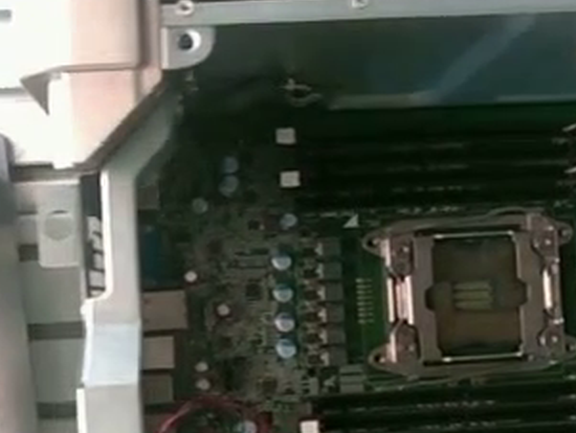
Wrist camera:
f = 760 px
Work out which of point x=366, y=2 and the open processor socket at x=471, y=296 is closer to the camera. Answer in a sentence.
In the comparison between point x=366, y=2 and the open processor socket at x=471, y=296, the closer to the camera is point x=366, y=2.
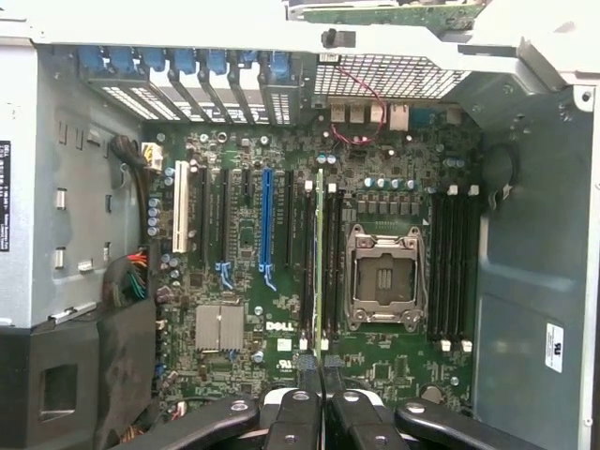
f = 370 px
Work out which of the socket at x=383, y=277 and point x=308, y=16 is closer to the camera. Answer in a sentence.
In the comparison between the socket at x=383, y=277 and point x=308, y=16, the closer to the camera is point x=308, y=16.
